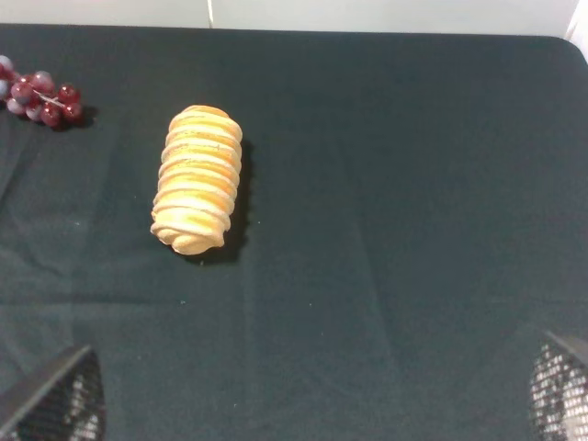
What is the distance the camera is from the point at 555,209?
45.9 centimetres

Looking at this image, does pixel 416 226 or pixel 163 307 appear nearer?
pixel 163 307

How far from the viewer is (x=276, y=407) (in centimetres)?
34.8

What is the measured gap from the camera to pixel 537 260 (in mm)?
425

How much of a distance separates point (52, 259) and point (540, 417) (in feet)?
1.253

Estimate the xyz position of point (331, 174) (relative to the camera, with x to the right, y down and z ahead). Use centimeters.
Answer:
(3.4, -4.3, 48.1)

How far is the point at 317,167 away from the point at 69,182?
0.210 metres

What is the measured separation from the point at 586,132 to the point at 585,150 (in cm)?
2.5

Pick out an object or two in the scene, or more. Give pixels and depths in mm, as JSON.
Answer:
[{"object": "grapes", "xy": [41, 96], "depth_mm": 499}, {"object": "roll", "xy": [197, 179], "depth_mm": 426}]

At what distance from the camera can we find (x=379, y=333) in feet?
1.256

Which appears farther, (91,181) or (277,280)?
(91,181)

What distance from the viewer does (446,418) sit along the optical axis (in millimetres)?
347

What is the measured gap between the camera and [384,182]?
0.476 m

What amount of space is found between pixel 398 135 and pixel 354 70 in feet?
0.348

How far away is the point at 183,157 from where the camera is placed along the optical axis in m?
0.438

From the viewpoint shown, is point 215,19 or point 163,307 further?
point 215,19

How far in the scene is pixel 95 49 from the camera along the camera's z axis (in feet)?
1.929

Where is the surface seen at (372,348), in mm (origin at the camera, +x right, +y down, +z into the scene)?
(55, 85, 376)
